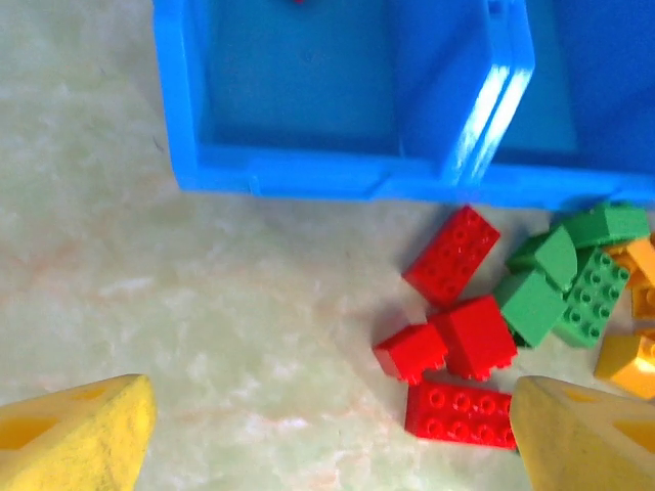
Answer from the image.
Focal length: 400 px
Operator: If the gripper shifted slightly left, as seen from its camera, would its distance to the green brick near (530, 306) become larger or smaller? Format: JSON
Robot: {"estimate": "larger"}
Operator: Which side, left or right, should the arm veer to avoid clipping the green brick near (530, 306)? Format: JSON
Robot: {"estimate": "left"}
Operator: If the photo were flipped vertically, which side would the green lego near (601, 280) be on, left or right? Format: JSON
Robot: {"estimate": "right"}
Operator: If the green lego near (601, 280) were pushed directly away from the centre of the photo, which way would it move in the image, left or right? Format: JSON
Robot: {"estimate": "right"}
